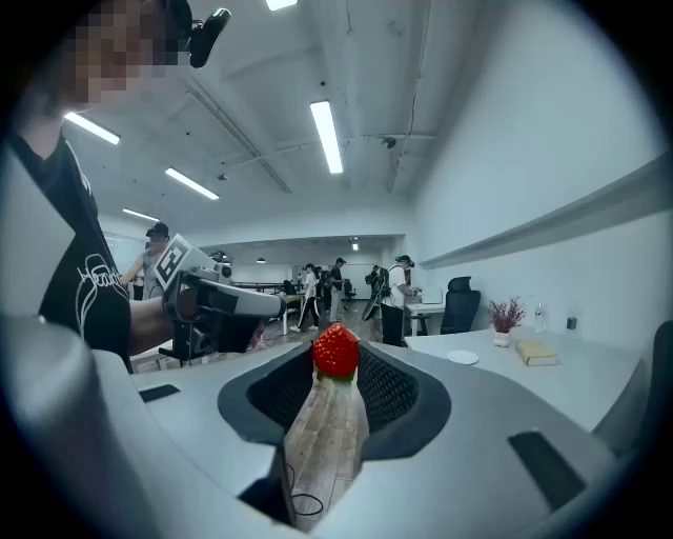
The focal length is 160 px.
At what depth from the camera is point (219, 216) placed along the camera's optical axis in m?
3.965

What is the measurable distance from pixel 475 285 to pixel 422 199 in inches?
70.78

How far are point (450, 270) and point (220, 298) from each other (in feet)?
8.295

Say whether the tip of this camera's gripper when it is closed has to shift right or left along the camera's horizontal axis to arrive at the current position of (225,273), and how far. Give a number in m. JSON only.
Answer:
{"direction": "left", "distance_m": 0.164}

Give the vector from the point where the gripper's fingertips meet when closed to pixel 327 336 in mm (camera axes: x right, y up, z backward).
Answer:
(1, 6, 3)

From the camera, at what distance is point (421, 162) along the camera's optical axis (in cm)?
222.7

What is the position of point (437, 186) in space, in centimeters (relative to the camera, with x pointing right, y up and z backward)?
(143.2, 113.6, -187.7)

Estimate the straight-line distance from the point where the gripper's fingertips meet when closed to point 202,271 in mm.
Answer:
190

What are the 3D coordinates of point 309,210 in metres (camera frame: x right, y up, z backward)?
(-0.615, 1.327, -3.523)

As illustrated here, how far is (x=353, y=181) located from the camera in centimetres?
315.6

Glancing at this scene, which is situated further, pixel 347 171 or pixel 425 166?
pixel 347 171

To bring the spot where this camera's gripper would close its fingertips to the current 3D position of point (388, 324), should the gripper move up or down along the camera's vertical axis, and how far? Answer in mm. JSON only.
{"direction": "down", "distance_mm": 857}

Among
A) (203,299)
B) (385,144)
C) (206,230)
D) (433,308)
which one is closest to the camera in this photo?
(203,299)

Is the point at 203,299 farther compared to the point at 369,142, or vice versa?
the point at 369,142

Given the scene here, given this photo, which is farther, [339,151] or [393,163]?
[393,163]

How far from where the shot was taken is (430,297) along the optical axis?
2220 mm

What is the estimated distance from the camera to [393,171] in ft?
8.584

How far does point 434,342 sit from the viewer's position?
2.708ft

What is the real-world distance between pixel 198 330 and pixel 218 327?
0.086 ft

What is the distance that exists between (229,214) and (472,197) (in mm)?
5194

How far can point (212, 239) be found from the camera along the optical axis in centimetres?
393.2

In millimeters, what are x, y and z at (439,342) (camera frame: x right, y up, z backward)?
(625, -458, -817)

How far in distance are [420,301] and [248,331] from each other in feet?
9.178

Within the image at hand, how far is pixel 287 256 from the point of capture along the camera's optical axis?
17.519ft

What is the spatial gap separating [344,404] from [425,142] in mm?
3374

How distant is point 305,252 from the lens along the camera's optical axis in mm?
5296

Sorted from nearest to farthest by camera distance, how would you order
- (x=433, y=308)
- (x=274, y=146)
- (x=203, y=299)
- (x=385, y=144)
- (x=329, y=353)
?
(x=329, y=353) < (x=203, y=299) < (x=385, y=144) < (x=433, y=308) < (x=274, y=146)
